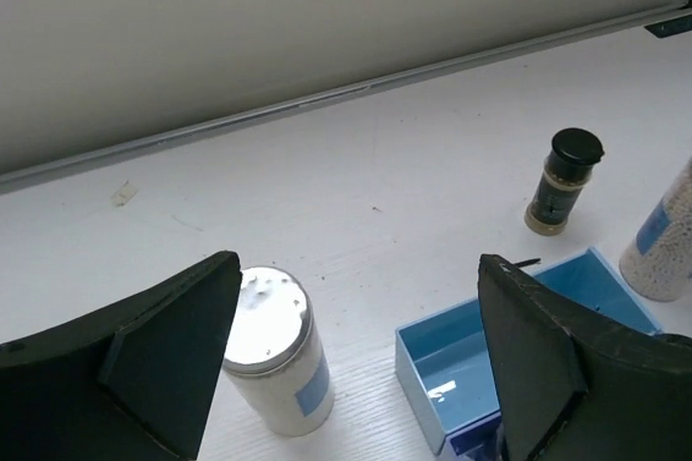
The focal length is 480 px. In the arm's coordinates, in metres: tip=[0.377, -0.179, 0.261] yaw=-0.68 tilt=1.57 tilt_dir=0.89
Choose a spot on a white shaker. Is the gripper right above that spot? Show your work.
White shaker: pixel (275, 365)
Going straight down, the gripper lands at: (361, 456)
Offset right in the image ≈ -0.044 m
Offset up in the image ≈ 0.011 m
Image right, in the arm's axes = (cos(yaw), sin(yaw)) = (cos(-0.68), sin(-0.68)) = (0.778, -0.629)
Image up, in the arm's axes = (-sin(yaw), cos(yaw)) = (0.629, 0.778)
Move = offset right · image right + offset up · image up = -0.044 · (0.778, -0.629) + 0.011 · (0.629, 0.778) = (-0.027, 0.036) m
Goal = tip + move = (0.377, -0.179) + (-0.027, 0.036) = (0.350, -0.143) m
Length of the move = √((-0.027)² + 0.036²) = 0.045 m
Lined up (within 0.02 m)? 0.045 ≥ 0.02, so no
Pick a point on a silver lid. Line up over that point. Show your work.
Silver lid: pixel (273, 322)
Going straight down, the gripper lands at: (361, 456)
Offset right in the image ≈ -0.046 m
Offset up in the image ≈ 0.031 m
Image right, in the arm's axes = (cos(yaw), sin(yaw)) = (cos(-0.68), sin(-0.68)) = (0.778, -0.629)
Image up, in the arm's axes = (-sin(yaw), cos(yaw)) = (0.629, 0.778)
Move = offset right · image right + offset up · image up = -0.046 · (0.778, -0.629) + 0.031 · (0.629, 0.778) = (-0.016, 0.053) m
Goal = tip + move = (0.377, -0.179) + (-0.016, 0.053) = (0.361, -0.126) m
Length of the move = √((-0.016)² + 0.053²) = 0.055 m
Lined up before the move (within 0.02 m)? 0.055 ≥ 0.02, so no
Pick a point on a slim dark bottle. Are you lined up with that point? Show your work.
Slim dark bottle: pixel (576, 149)
Going straight down, the gripper lands at: (361, 456)
Offset right in the image ≈ 0.169 m
Offset up in the image ≈ 0.203 m
Image right, in the arm's axes = (cos(yaw), sin(yaw)) = (cos(-0.68), sin(-0.68)) = (0.778, -0.629)
Image up, in the arm's axes = (-sin(yaw), cos(yaw)) = (0.629, 0.778)
Move = offset right · image right + offset up · image up = 0.169 · (0.778, -0.629) + 0.203 · (0.629, 0.778) = (0.259, 0.052) m
Goal = tip + move = (0.377, -0.179) + (0.259, 0.052) = (0.636, -0.127) m
Length of the move = √(0.259² + 0.052²) = 0.264 m
Lined up (within 0.02 m)? 0.264 ≥ 0.02, so no
